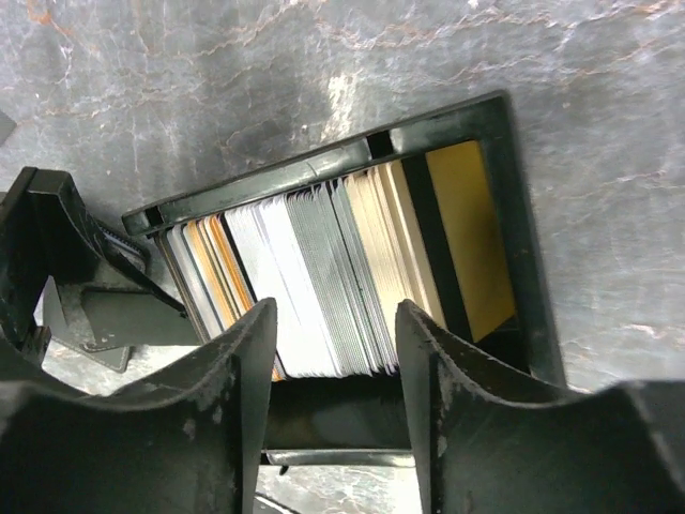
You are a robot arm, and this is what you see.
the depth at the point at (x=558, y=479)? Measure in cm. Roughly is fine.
5 centimeters
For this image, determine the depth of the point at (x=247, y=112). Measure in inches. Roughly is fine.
8 inches
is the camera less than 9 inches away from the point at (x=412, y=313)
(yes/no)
yes
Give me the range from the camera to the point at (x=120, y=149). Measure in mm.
248 millimeters
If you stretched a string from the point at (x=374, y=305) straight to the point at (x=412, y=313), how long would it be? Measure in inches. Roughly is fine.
2 inches
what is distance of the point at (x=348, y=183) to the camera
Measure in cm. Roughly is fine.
15 centimeters
